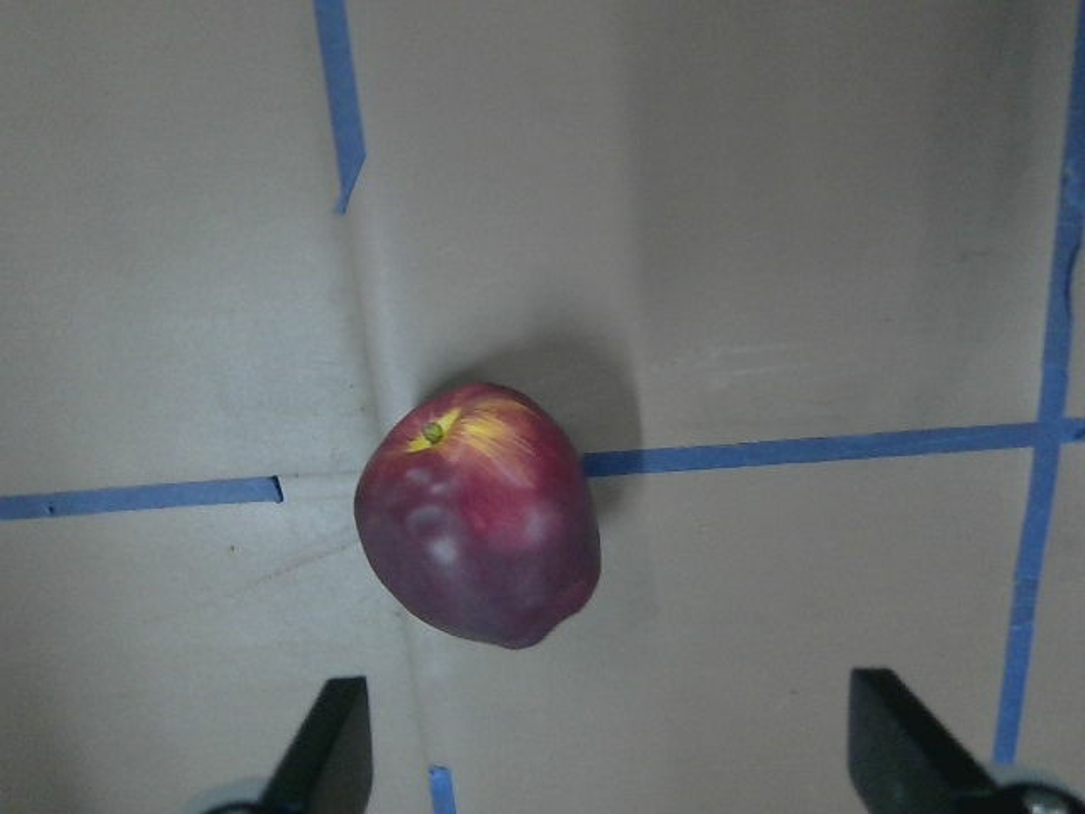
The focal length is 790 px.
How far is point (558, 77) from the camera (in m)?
0.254
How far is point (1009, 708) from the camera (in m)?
0.333
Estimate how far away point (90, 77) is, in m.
0.254
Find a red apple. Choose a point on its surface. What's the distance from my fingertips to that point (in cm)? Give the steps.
Where the fingertips would meet: pixel (603, 691), depth ~ 16.0 cm
Red apple: pixel (472, 501), depth ~ 23.3 cm
Forward = object depth - fingertip depth = 23.3 - 16.0 = 7.3 cm
Right of the fingertips ~ -3.4 cm
Down from the fingertips ~ -3.0 cm
Distance = sqrt(forward**2 + right**2 + down**2) = sqrt(7.3**2 + (-3.4)**2 + (-3.0)**2) = 8.6 cm
